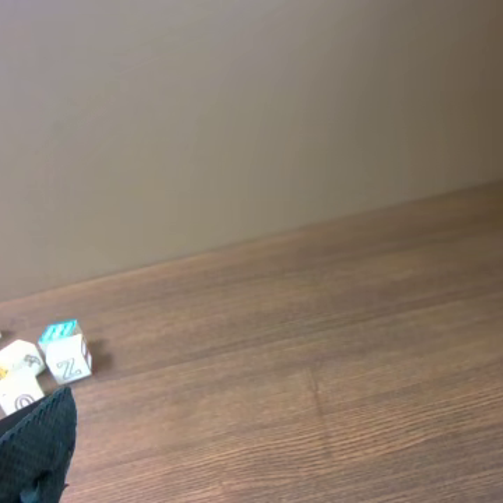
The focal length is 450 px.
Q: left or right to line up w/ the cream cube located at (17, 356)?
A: Pretty sure it's left.
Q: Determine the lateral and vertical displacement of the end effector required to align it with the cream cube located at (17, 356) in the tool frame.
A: Shift 10.2 in to the left and 7.6 in down.
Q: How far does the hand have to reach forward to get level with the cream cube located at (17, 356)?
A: 10.5 in ahead.
